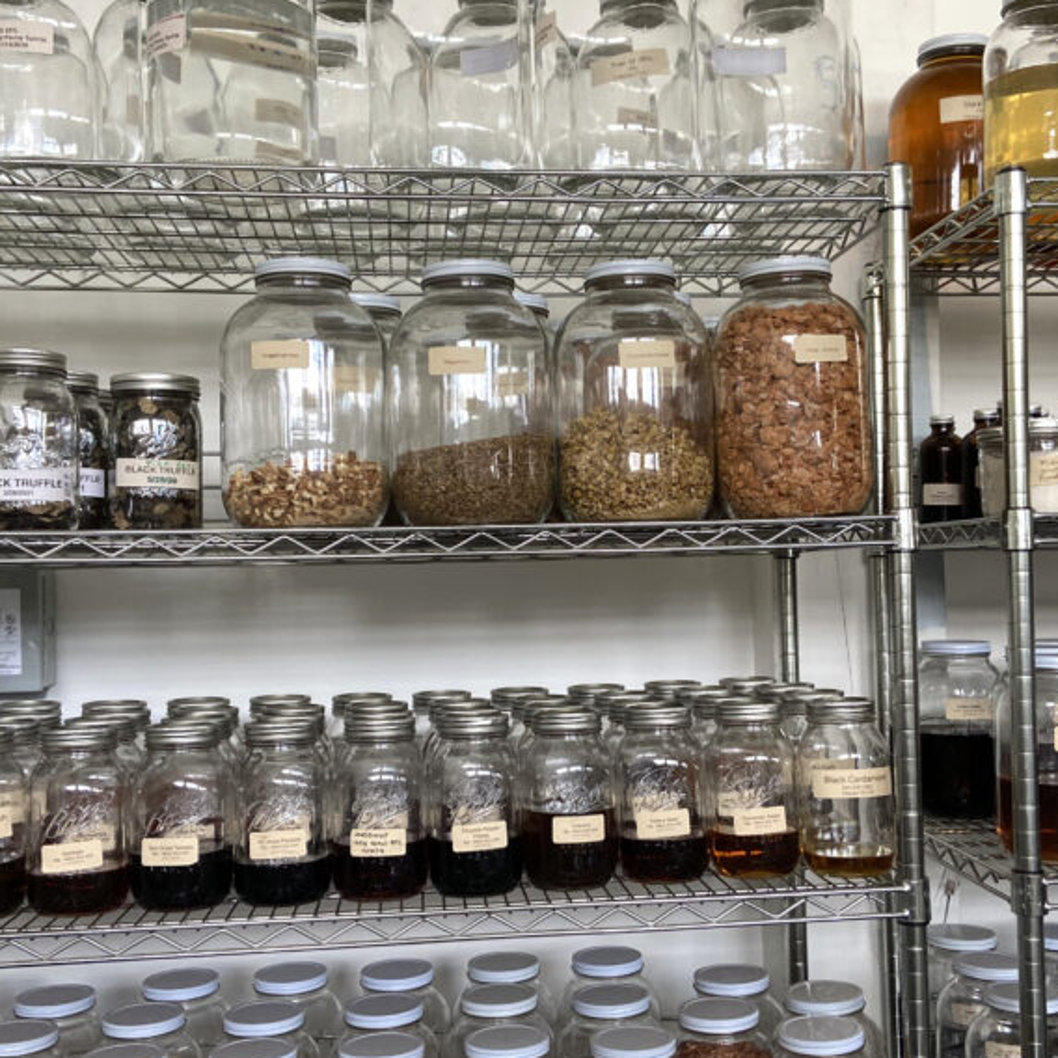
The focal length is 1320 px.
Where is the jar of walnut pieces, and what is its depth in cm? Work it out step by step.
Pixel: (792, 395)
Edge pixels: (786, 257), (796, 515)
Apparent span = √((796 − 786)² + (515 − 257)²) = 258 px
Physical span ≈ 24.7 cm
Depth = focal length × physical span / apparent span = 1320 × 24.7 / 258 = 126.4 cm
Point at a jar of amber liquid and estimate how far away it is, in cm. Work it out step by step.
Pixel: (943, 127)
Edge pixels: (928, 226), (950, 34)
Apparent span = √((950 − 928)² + (226 − 34)²) = 193 px
Physical span ≈ 21.4 cm
Depth = focal length × physical span / apparent span = 1320 × 21.4 / 193 = 146.4 cm
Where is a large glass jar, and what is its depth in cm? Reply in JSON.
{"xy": [230, 34], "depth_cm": 123.4}
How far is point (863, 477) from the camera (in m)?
1.280
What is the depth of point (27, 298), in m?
1.522
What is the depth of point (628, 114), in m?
1.322
